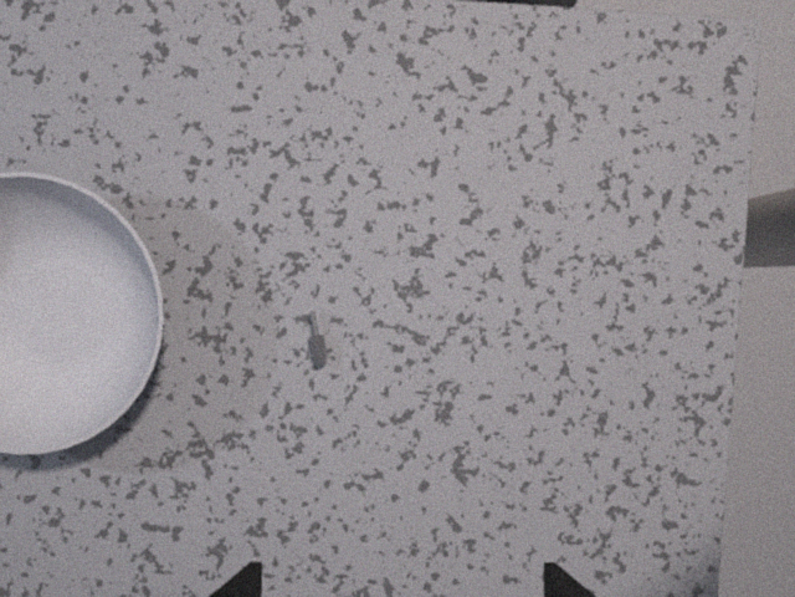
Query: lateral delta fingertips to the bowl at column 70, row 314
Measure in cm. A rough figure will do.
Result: left 24
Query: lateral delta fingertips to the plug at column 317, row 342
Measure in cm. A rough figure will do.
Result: left 6
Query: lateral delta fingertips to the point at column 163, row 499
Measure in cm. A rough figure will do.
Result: left 18
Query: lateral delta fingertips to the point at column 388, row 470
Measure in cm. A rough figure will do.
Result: left 1
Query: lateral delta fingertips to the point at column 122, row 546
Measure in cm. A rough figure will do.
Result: left 21
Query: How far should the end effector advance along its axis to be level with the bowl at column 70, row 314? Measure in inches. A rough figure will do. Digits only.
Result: 11
